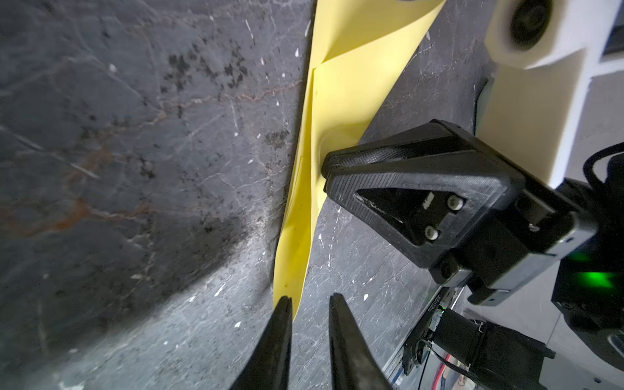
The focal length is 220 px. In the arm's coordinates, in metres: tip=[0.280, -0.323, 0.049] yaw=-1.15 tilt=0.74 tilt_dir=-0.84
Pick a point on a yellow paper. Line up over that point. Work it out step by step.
Yellow paper: pixel (345, 67)
Spot straight below the gripper: (264, 268)
Offset right in the image ~ 0.048 m
Offset up in the image ~ 0.100 m
Image right, in the arm's axes = (cos(yaw), sin(yaw)) = (cos(-1.15), sin(-1.15)) = (0.408, -0.913)
Image up, in the arm's axes = (-sin(yaw), cos(yaw)) = (0.913, 0.408)
Move = offset right * image right + offset up * image up = 0.048 * (0.408, -0.913) + 0.100 * (0.913, 0.408) = (0.111, -0.003) m
Goal = tip + move = (0.280, -0.323) + (0.111, -0.003) = (0.391, -0.326) m
Distance to move = sqrt(0.111**2 + (-0.003)**2) = 0.111 m
Lined up before the move (within 0.02 m)? 0.111 >= 0.02, so no
